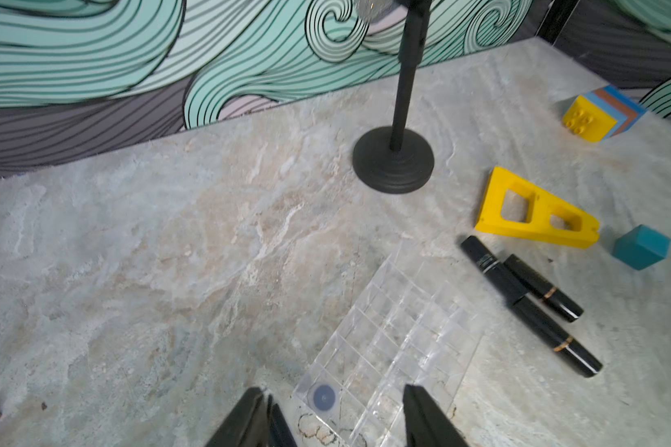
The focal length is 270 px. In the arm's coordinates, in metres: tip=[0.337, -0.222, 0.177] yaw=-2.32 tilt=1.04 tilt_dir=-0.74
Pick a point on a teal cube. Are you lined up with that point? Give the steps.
Teal cube: at (641, 247)
Where the gripper would land if it went straight down: (337, 420)
Offset right in the picture ≈ 0.324 m
Offset up in the picture ≈ 0.147 m
Picture right, in the arm's axes = (cos(yaw), sin(yaw)) = (cos(-2.32), sin(-2.32)) = (-0.681, -0.732)
Picture up, in the arm's axes = (-sin(yaw), cos(yaw)) = (0.732, -0.681)
Move = offset right × picture right + offset up × picture up = 0.324 × (-0.681, -0.732) + 0.147 × (0.732, -0.681) = (-0.113, -0.337) m
Target = tip + move = (0.337, -0.222) + (-0.113, -0.337) = (0.224, -0.559) m
Distance to move = √((-0.113)² + (-0.337)²) = 0.355 m
Lined up (within 0.02 m)? 0.355 ≥ 0.02, so no
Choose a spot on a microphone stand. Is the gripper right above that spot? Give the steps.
Microphone stand: at (392, 165)
Where the gripper would land if it went straight down: (337, 420)
Offset right in the picture ≈ 0.074 m
Offset up in the picture ≈ 0.267 m
Picture right, in the arm's axes = (cos(yaw), sin(yaw)) = (cos(-2.32), sin(-2.32)) = (-0.681, -0.732)
Picture up, in the arm's axes = (-sin(yaw), cos(yaw)) = (0.732, -0.681)
Move = offset right × picture right + offset up × picture up = 0.074 × (-0.681, -0.732) + 0.267 × (0.732, -0.681) = (0.145, -0.236) m
Target = tip + move = (0.337, -0.222) + (0.145, -0.236) = (0.482, -0.458) m
Distance to move = √(0.145² + (-0.236)²) = 0.277 m
Lined up (within 0.02 m)? 0.277 ≥ 0.02, so no
